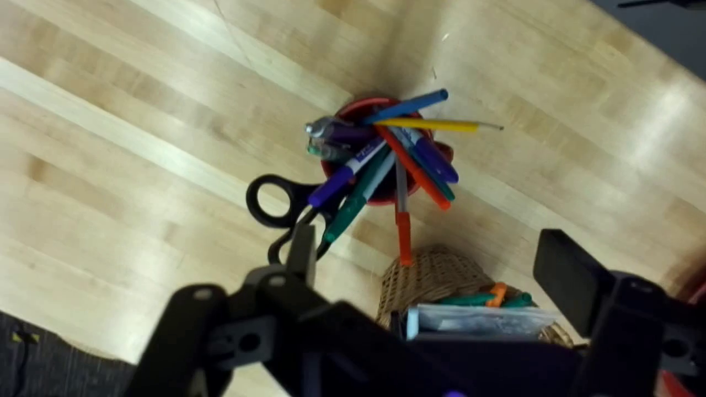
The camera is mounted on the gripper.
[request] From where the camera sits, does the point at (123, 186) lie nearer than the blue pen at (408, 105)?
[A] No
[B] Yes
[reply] [A]
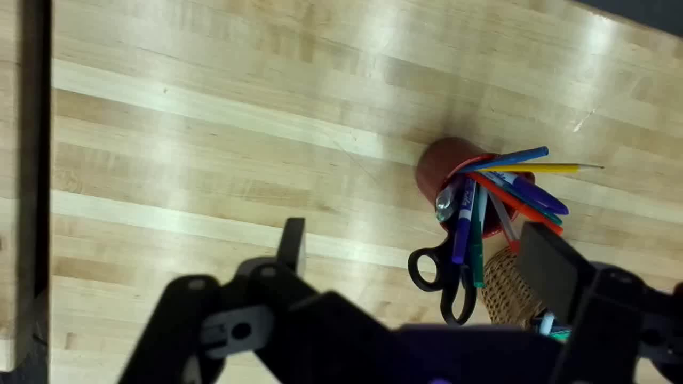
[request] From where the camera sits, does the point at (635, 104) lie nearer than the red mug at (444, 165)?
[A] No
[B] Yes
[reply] [A]
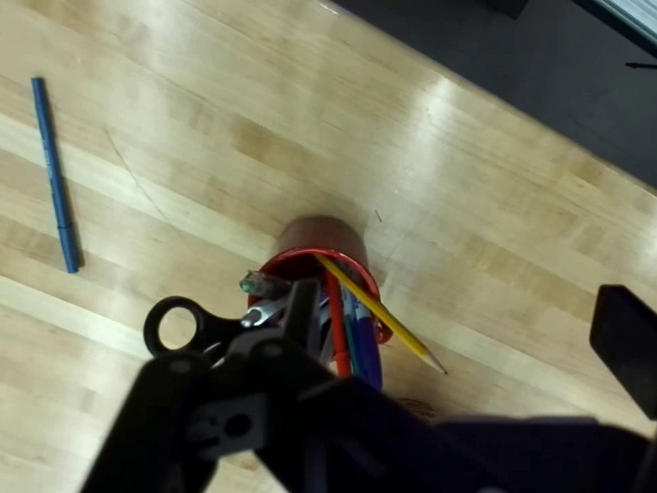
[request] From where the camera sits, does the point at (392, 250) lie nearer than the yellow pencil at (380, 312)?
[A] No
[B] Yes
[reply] [A]
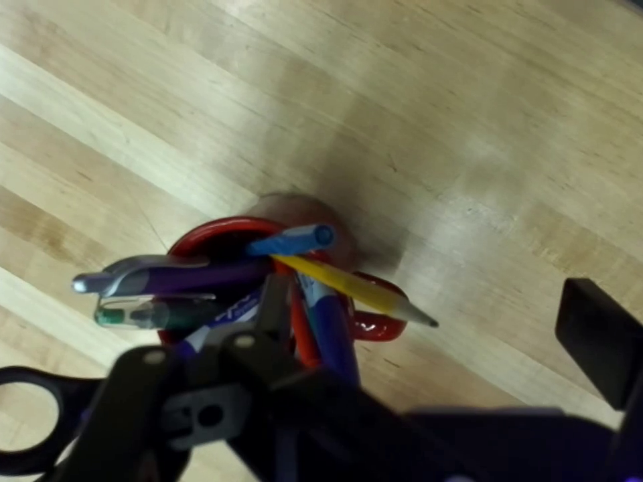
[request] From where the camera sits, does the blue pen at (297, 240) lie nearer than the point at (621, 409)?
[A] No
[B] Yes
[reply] [A]
